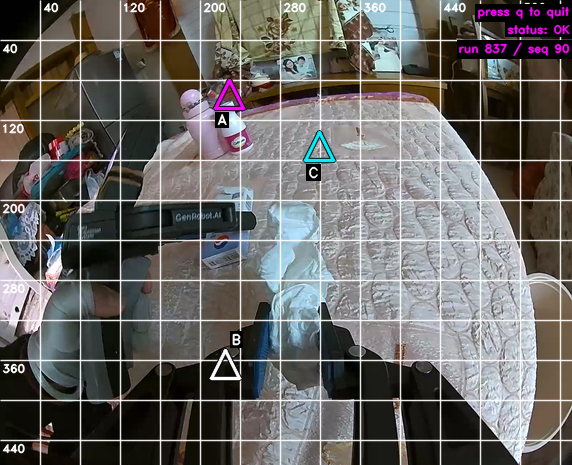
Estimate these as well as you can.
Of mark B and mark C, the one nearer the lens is mark B.
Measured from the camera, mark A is 1.185 meters away.
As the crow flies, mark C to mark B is 0.352 meters.
